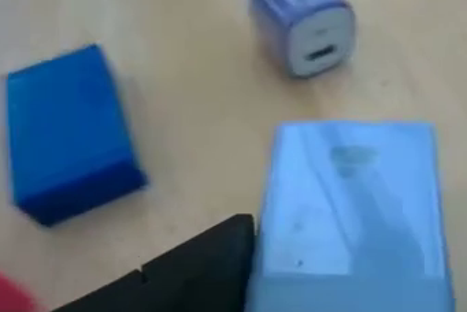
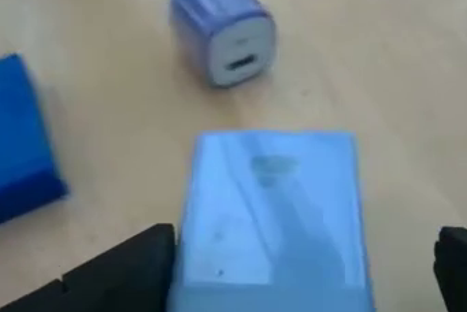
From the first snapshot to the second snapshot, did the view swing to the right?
Yes

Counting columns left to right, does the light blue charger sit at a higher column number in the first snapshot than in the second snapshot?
Yes

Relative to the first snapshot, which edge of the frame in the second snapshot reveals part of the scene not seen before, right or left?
Right

